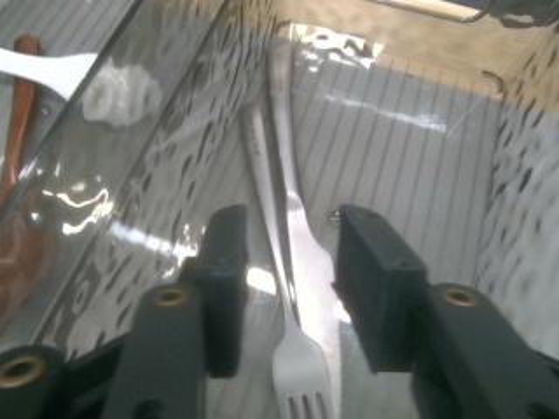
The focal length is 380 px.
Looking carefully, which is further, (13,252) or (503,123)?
(503,123)

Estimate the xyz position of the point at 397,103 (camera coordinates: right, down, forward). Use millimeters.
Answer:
(71, -64, 234)

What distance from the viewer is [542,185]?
0.545 ft

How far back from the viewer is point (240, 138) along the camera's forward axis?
8.64 inches

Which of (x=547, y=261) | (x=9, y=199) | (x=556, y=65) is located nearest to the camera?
(x=9, y=199)

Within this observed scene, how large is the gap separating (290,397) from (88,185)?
13.0cm

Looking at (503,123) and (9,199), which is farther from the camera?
(503,123)

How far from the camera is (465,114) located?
23.3 centimetres

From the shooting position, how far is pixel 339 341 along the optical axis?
0.596 ft

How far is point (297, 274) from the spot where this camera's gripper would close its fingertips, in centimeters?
8.4

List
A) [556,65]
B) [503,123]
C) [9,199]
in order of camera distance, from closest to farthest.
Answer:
[9,199]
[556,65]
[503,123]

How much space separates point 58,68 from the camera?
0.213 metres

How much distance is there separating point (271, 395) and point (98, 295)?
90 millimetres

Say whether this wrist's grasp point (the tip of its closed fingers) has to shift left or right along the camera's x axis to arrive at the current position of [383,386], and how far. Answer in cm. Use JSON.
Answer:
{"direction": "right", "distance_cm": 4.5}

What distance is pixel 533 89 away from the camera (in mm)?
204

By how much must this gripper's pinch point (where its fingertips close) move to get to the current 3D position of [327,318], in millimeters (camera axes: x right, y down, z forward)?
(21, 46, 72)

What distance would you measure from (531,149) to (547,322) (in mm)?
87

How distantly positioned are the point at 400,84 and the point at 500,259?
12.0 cm

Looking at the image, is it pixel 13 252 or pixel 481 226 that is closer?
pixel 13 252

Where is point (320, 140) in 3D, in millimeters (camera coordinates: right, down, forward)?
(23, -40, 222)

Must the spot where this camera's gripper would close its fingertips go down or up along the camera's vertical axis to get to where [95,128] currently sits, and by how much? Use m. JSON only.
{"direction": "up", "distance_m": 0.040}

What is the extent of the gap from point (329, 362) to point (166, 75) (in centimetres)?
16.7

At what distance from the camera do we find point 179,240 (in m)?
0.194

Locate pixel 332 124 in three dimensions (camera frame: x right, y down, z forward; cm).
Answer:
(3.1, -5.0, 22.6)

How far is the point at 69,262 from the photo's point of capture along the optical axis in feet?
0.542

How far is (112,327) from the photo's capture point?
148mm
